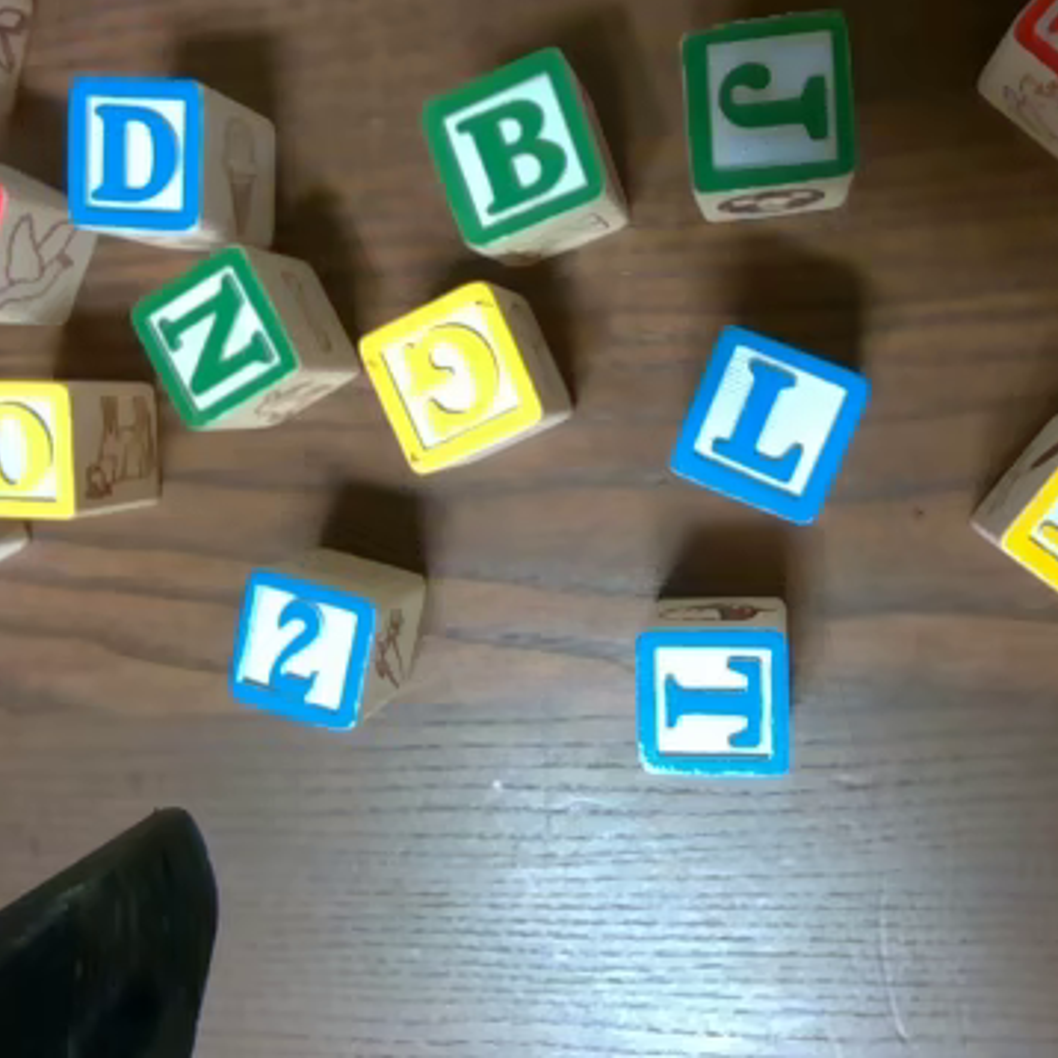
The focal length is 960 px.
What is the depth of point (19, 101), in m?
0.23
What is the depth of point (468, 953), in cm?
23.9
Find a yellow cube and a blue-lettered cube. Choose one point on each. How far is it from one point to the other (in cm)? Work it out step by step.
Yellow cube: at (462, 364), depth ≈ 19.0 cm
Blue-lettered cube: at (775, 412), depth ≈ 18.1 cm
Difference across the image ≈ 6.1 cm
Depth difference = 19.0 − 18.1 = 0.9 cm
Straight-line distance = √(difference across the image² + depth difference²) = √(6.1² + 0.9²) = 6.2 cm
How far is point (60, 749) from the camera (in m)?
0.25
